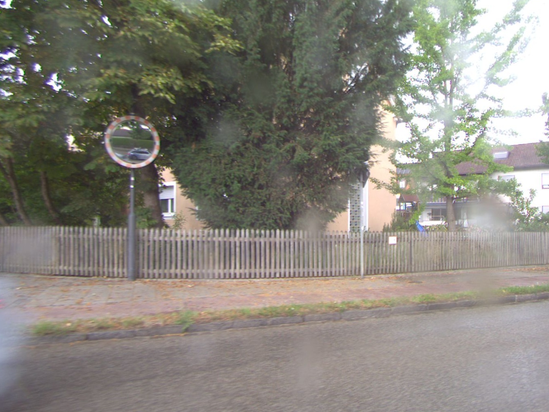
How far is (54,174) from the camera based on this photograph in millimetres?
10009

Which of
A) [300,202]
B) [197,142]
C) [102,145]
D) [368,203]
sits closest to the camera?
[102,145]

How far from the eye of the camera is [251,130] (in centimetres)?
819

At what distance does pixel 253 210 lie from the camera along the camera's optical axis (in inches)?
340

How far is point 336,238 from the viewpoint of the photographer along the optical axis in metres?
9.05

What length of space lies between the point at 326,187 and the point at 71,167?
6.03 metres

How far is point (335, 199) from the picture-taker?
9119 mm

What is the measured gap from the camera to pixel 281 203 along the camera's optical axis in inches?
351

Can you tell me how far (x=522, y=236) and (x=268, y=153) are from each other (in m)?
8.65

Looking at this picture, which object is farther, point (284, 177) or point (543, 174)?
point (543, 174)

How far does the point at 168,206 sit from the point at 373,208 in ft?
32.7

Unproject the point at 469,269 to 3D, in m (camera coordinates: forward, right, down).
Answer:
(10.51, 5.31, 1.65)

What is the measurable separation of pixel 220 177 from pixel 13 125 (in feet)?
11.9

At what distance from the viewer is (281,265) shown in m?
9.45

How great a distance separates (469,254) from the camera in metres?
10.7

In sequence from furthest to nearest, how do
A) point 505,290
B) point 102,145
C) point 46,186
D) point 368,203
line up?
1. point 368,203
2. point 46,186
3. point 102,145
4. point 505,290

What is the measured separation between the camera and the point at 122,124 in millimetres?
8139

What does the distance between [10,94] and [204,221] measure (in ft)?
14.1

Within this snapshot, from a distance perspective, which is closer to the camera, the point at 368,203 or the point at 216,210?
the point at 216,210

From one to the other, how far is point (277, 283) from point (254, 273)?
0.70 metres

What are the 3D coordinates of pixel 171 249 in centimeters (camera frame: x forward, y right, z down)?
(839, -207, 84)

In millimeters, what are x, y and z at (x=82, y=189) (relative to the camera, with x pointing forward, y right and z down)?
(9954, -4477, -367)

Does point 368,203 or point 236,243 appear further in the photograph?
point 368,203
